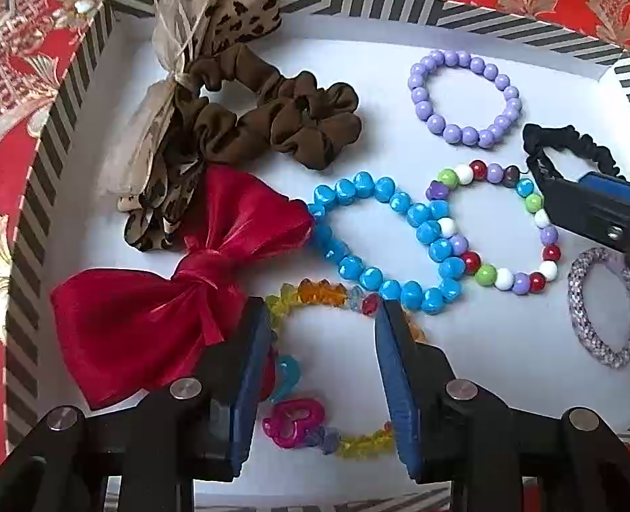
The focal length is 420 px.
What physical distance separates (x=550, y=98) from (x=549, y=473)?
0.23 m

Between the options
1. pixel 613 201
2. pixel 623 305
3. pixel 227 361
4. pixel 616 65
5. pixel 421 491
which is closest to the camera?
pixel 227 361

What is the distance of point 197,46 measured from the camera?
16.0cm

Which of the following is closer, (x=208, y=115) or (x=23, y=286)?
(x=23, y=286)

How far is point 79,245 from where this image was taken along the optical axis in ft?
0.51

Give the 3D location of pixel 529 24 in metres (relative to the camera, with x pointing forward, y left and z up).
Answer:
(0.193, -0.127, 0.133)

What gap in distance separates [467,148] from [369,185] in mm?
61

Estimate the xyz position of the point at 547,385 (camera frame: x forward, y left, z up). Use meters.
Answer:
(0.161, -0.104, -0.061)

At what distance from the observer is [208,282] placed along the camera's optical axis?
13.8 centimetres

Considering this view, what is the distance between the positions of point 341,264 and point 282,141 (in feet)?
0.18

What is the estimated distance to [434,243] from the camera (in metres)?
0.17

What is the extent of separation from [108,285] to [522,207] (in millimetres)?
186

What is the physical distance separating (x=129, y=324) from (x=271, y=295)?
0.06 m

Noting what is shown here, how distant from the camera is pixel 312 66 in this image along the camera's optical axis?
7.90 inches

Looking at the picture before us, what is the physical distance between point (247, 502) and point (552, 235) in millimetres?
176

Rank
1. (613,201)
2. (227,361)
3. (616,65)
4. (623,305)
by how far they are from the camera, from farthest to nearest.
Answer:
(616,65) → (623,305) → (613,201) → (227,361)

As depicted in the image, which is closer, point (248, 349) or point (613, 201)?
point (248, 349)

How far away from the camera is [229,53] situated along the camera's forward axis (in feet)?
0.55

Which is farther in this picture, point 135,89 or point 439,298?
point 135,89

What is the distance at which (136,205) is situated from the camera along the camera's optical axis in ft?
0.49

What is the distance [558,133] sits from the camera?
0.20m

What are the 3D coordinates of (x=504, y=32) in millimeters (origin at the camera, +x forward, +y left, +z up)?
(200, -112, 128)

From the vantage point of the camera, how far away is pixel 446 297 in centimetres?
16.3
